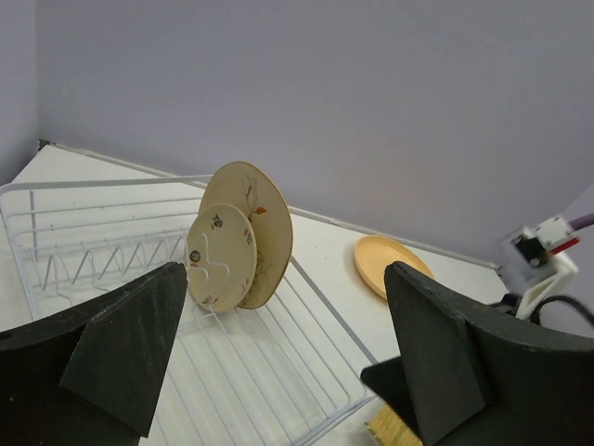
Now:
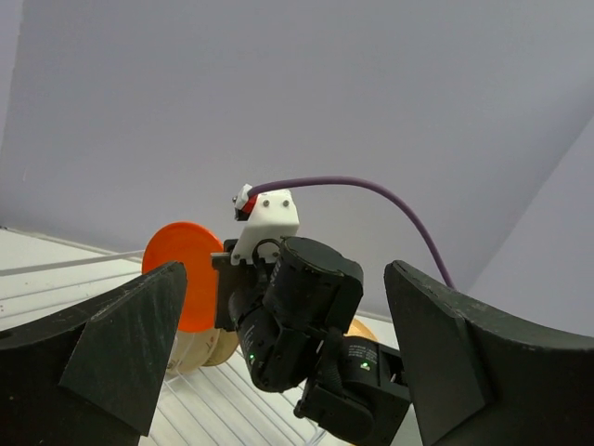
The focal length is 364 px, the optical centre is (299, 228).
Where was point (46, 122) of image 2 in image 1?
[78, 24]
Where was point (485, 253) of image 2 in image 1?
[574, 186]
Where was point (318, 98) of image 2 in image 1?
out of view
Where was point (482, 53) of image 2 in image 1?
out of view
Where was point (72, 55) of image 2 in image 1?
out of view
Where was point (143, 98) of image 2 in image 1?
out of view
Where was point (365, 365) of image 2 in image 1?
hidden
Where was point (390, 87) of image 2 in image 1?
out of view
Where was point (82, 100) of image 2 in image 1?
out of view
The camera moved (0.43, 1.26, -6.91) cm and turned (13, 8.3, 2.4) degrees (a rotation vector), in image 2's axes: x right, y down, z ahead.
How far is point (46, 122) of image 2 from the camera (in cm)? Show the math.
In image 1: (78, 24)
Lens distortion: small
Without the rotation = (78, 24) rotated by (-13, -8.3, -2.4) degrees = (18, 117)
Shift in x = 18 - 46 = -28 px
Pixels from centre = 18 - 299 = -281 px
Depth = (focal length * move right - pixels from centre * move ahead) / shift = (364 * 0.43 - (-281) * (-6.91)) / (-28) = (156.52 - 1941.71) / (-28) = -1785.19 / (-28) = 63.8 cm
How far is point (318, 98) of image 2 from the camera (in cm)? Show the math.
In image 1: out of view, so can't triangulate
Depth: about 73.2 cm
